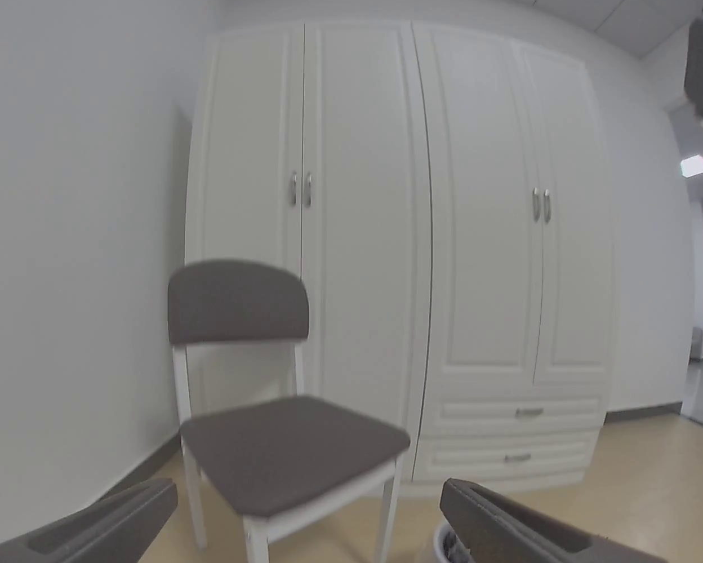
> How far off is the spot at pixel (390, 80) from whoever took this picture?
0.947 metres or so.
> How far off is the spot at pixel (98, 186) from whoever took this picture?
0.709 metres or so.
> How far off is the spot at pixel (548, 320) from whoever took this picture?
0.917 metres or so.
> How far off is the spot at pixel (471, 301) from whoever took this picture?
0.909 metres or so.
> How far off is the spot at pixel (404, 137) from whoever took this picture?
0.933 metres or so.
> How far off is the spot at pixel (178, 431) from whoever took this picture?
1.048 metres or so.
